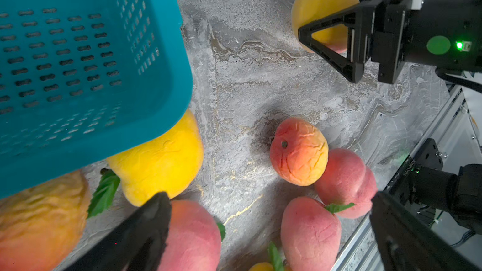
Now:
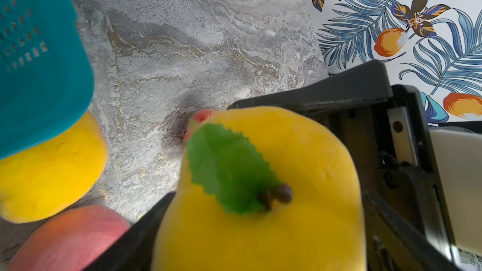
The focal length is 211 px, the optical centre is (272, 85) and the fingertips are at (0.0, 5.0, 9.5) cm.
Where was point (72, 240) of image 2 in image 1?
[171, 233]
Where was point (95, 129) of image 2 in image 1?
[193, 129]
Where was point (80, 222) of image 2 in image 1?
[179, 217]
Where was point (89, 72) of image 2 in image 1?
[190, 75]
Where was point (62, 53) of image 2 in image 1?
[169, 56]
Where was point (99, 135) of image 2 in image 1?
[197, 135]
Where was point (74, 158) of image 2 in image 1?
[176, 155]
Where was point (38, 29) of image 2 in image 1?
[154, 35]
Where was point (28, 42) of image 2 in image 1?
[149, 48]
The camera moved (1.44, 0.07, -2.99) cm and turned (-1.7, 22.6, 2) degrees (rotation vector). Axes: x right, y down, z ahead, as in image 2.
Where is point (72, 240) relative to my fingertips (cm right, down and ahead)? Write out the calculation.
Same point in image 1: (171, 233)
Lens distortion: small
Without the rotation = (171, 233) rotated by (1.7, -22.6, -2) degrees = (49, 278)
Parallax in y = 278 - 240 = 38 px
Pixels from centre = 278 - 85 = 193 px
Depth = (focal length * move down - pixels from centre * move ahead) / parallax = (211 * 0.07 - 193 * (-2.99)) / 38 = (14.77 - (-577.07)) / 38 = 591.84 / 38 = 15.6 cm
Right of the camera ~ -14.8 cm
Down from the camera ~ 10.8 cm
Offset = (right, down, depth) - fingertips = (-14.8, 10.8, 15.6) - (0.0, 5.0, 9.5) = (-14.8, 5.8, 6.1) cm
If I closed now, would that point be between the fingertips? no
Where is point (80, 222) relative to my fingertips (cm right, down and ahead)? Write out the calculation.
Same point in image 1: (179, 217)
Lens distortion: small
Without the rotation = (179, 217) rotated by (1.7, -22.6, -2) degrees = (62, 254)
Parallax in y = 254 - 222 = 32 px
Pixels from centre = 254 - 85 = 169 px
Depth = (focal length * move down - pixels from centre * move ahead) / parallax = (211 * 0.07 - 169 * (-2.99)) / 32 = (14.77 - (-505.31)) / 32 = 520.08 / 32 = 16.3 cm
Right of the camera ~ -14.9 cm
Down from the camera ~ 10.0 cm
Offset = (right, down, depth) - fingertips = (-14.9, 10.0, 16.3) - (0.0, 5.0, 9.5) = (-14.9, 5.0, 6.8) cm
If I closed now, would that point be between the fingertips? no
